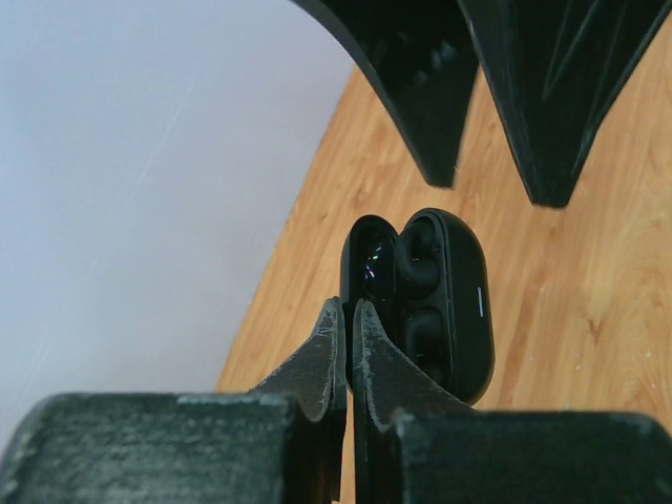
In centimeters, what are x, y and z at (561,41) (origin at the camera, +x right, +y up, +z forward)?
(6.2, 5.8, 12.3)

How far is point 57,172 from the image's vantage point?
0.542 m

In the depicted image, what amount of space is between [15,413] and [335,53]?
72.3cm

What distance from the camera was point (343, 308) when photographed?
0.136m

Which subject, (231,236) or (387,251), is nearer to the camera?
(387,251)

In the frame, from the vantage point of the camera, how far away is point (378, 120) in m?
0.735

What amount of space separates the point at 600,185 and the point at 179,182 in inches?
20.63

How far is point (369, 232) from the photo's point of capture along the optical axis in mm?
158

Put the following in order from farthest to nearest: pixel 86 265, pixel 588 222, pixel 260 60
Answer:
pixel 260 60 → pixel 86 265 → pixel 588 222

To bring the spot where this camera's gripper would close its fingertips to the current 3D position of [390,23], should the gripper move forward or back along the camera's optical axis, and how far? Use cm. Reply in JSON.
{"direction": "forward", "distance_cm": 3.3}

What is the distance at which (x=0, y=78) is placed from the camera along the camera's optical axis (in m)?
0.501

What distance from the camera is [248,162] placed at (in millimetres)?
718

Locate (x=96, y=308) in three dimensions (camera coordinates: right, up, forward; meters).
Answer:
(-0.301, -0.071, 0.580)

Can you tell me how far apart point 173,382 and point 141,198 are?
261 mm

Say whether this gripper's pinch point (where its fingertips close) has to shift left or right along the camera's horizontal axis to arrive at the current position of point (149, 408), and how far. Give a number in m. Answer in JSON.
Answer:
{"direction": "left", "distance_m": 0.019}

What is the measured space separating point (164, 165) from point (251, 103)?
176 millimetres

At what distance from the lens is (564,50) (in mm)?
125

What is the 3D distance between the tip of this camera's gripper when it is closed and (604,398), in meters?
0.315

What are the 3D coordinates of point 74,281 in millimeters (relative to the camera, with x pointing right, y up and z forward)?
(-318, -36, 561)

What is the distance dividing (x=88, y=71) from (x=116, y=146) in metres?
0.090

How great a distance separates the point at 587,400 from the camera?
365mm

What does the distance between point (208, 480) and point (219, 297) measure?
69.0cm

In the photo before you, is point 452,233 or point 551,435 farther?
point 452,233

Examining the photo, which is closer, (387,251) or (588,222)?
(387,251)

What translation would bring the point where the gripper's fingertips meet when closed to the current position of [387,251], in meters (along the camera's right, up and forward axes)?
(0.013, 0.019, 0.006)

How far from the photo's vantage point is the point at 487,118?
0.581 metres

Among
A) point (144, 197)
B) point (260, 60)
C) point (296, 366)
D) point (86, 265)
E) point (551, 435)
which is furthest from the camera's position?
point (260, 60)
